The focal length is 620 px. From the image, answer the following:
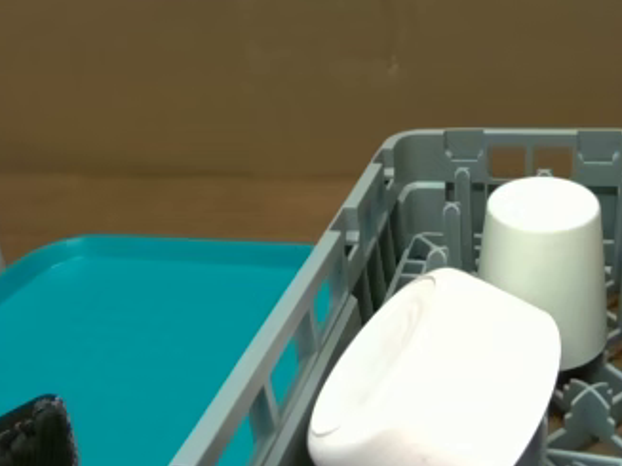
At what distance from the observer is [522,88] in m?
0.551

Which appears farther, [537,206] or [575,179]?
[575,179]

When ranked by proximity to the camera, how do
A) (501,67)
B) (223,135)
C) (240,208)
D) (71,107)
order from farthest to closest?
1. (71,107)
2. (223,135)
3. (240,208)
4. (501,67)

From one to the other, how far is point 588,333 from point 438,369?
0.437 feet

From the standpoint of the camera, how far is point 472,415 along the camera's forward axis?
211 millimetres

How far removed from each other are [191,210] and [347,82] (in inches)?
8.02

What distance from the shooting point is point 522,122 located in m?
0.566

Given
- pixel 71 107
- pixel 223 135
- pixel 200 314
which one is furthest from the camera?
pixel 71 107

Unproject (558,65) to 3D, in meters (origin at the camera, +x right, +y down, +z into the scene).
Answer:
(0.222, -0.150, 0.529)

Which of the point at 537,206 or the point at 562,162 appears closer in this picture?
the point at 537,206

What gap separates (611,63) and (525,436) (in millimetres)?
422

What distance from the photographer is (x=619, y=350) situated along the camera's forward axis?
1.163 ft

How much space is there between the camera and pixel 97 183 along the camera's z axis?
74.7 cm

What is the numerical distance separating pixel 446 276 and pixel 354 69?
0.380 meters

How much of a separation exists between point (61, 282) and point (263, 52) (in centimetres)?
28.6

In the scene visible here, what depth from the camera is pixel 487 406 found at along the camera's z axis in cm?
21.1

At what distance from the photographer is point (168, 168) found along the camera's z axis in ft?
2.415

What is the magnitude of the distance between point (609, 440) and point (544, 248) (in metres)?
0.097

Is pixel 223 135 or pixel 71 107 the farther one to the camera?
pixel 71 107

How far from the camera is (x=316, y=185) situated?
65.2 centimetres

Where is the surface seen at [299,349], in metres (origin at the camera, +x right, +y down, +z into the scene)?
(-0.005, 0.056, 0.302)

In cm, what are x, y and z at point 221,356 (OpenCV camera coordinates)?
(-5.7, 8.1, 41.8)

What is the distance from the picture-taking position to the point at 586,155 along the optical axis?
413 millimetres
